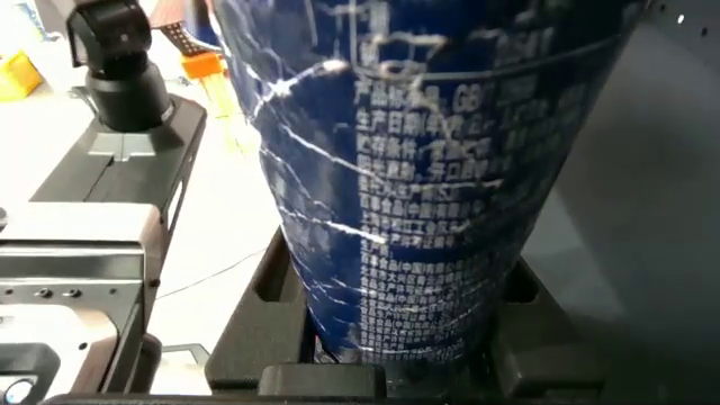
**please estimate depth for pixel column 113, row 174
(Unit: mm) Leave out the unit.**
426

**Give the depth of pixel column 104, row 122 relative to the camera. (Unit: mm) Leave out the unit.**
451

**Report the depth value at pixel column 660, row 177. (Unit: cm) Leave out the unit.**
22.8

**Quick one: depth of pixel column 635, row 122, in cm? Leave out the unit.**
26.9

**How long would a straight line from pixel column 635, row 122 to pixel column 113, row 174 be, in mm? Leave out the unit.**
514

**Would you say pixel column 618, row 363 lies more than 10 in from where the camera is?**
No

